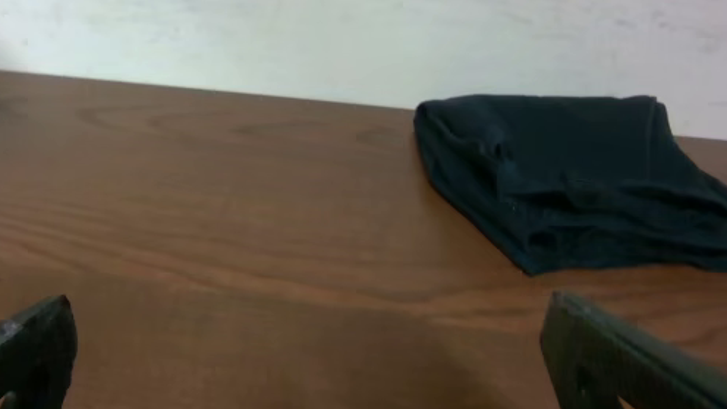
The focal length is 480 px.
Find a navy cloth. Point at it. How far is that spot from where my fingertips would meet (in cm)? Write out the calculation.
Where the fingertips would meet: at (303, 334), depth ≈ 9.5 cm
Navy cloth: at (565, 170), depth ≈ 43.4 cm
Forward = object depth - fingertip depth = 43.4 - 9.5 = 33.9 cm
Right of the fingertips ≈ 23.9 cm
Down from the fingertips ≈ -2.4 cm
Total distance = √(forward² + right² + down²) = √(33.9² + 23.9² + (-2.4)²) = 41.5 cm
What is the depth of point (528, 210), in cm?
36.8
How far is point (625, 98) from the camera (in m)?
0.507
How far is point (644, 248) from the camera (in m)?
0.373
